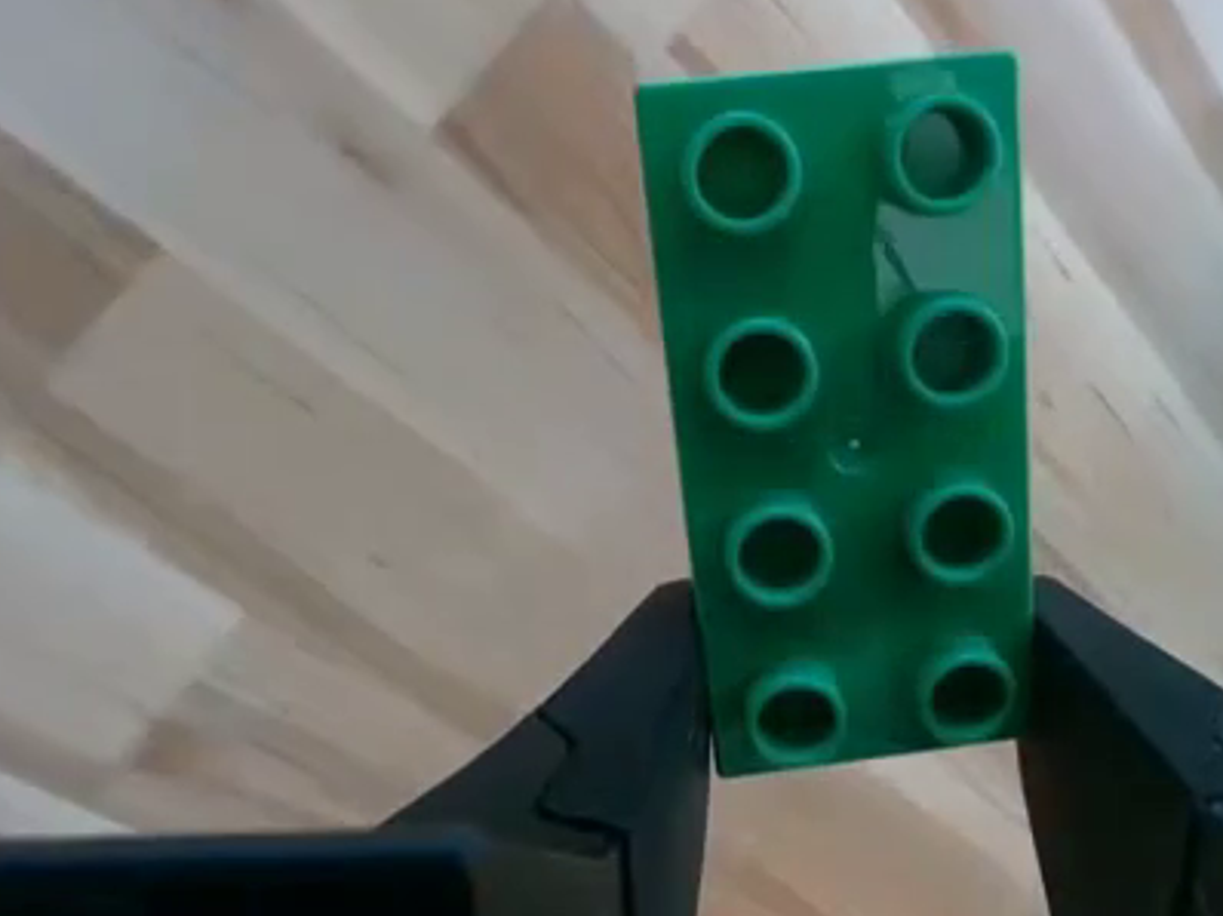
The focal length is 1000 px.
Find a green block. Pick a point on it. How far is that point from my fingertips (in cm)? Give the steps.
Where the fingertips would meet: pixel (853, 625), depth ≈ 10.9 cm
Green block: pixel (828, 388), depth ≈ 8.2 cm
Ahead = object depth - fingertip depth = 8.2 - 10.9 = -2.7 cm
Right of the fingertips ≈ -0.5 cm
Down from the fingertips ≈ -2.4 cm
Straight-line distance = √(ahead² + right² + down²) = √((-2.7)² + (-0.5)² + (-2.4)²) = 3.6 cm
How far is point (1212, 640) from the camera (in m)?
0.32
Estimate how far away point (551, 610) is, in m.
0.21
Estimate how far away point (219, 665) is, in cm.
18.1
